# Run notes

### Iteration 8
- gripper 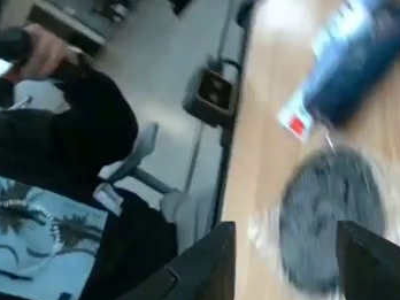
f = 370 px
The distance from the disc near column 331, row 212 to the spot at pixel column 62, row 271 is 44.2cm.
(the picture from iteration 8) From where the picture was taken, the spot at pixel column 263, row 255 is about 26.3cm away.

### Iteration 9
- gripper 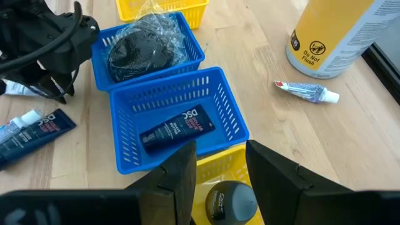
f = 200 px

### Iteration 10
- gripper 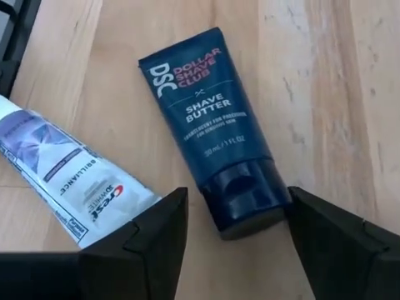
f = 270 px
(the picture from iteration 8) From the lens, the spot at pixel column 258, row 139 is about 34.2cm away.
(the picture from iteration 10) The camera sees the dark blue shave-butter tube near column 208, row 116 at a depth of 10.1cm.
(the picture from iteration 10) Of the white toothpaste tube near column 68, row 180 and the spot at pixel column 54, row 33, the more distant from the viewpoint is the spot at pixel column 54, row 33.
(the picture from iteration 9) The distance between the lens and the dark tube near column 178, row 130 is 27.5cm.
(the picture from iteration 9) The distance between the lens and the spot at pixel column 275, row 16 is 42.1cm.
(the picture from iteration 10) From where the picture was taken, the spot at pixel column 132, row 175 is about 12.4cm away.
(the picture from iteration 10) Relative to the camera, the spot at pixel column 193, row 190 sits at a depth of 11.7cm.
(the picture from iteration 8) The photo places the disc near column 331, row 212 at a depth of 22.3cm.
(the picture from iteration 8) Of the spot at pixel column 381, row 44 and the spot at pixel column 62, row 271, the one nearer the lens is the spot at pixel column 381, row 44.
